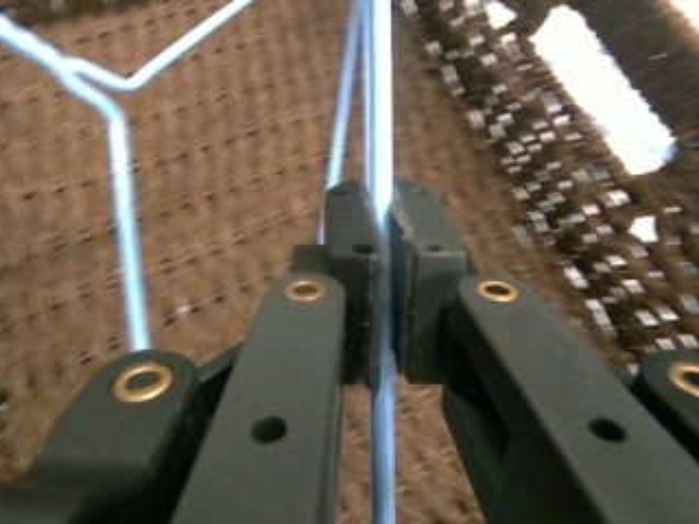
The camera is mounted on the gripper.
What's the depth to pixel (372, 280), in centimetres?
~9 centimetres

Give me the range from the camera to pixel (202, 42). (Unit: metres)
~0.25 metres

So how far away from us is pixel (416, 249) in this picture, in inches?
~3 inches

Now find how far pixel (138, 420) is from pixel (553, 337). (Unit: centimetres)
~6 centimetres

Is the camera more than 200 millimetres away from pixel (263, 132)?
Yes

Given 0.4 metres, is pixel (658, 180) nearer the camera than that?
Yes

